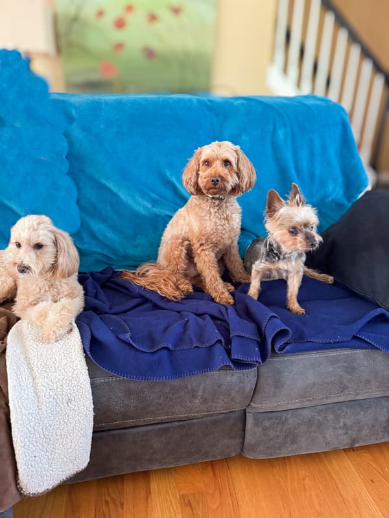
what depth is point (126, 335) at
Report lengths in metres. 1.524
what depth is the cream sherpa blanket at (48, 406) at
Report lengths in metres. 1.403
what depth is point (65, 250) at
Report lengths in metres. 1.617
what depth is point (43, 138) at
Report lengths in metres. 1.906
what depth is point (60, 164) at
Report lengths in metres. 1.951
